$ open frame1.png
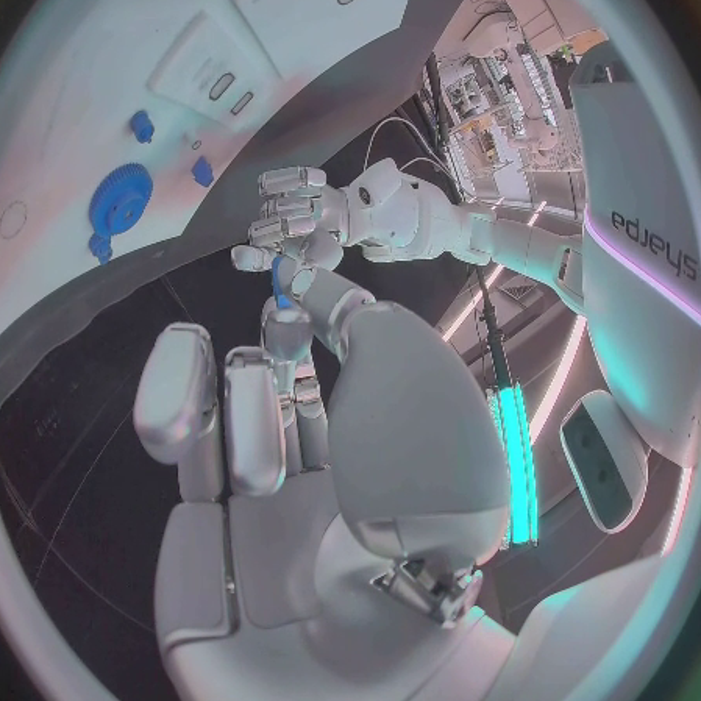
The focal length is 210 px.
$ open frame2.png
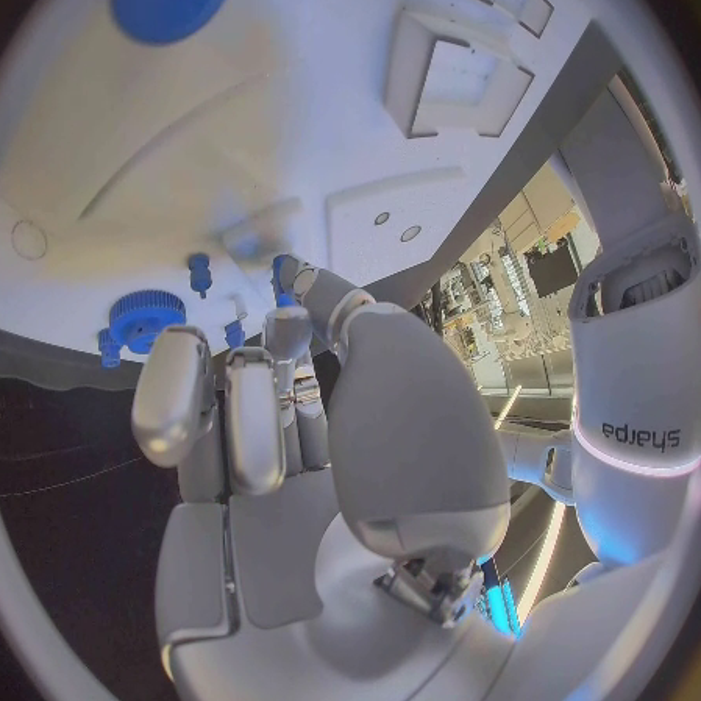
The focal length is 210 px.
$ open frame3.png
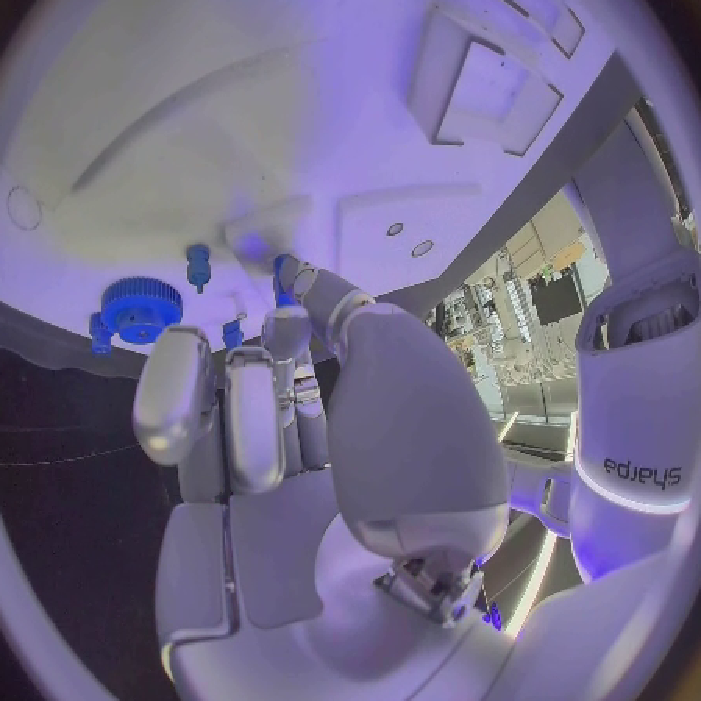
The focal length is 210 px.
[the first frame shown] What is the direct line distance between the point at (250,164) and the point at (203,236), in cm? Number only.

16.6

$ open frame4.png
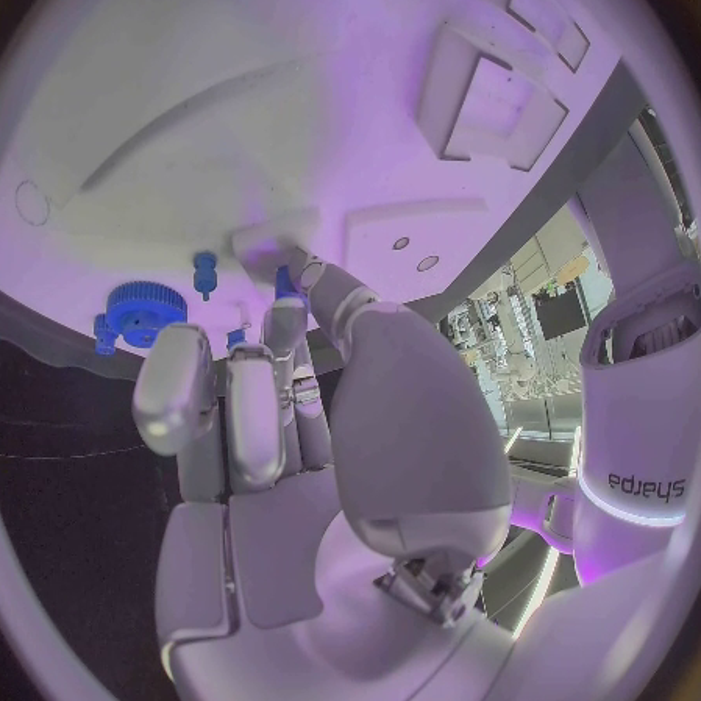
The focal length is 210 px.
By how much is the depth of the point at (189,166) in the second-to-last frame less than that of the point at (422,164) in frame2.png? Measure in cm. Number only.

6.2

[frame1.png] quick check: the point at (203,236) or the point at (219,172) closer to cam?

point at (219,172)

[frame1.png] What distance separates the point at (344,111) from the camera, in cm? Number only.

29.8

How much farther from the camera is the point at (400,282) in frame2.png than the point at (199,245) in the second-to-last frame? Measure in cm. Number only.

24.6

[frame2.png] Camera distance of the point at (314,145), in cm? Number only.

8.1

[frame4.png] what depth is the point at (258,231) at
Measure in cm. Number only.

9.9

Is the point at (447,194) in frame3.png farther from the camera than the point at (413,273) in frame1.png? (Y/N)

N.

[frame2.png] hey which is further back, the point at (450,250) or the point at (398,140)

point at (450,250)

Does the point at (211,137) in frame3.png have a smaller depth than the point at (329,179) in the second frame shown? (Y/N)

Y.

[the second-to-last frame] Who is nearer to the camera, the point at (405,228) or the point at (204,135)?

point at (204,135)

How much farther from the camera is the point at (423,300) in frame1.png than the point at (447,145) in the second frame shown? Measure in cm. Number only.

124.3

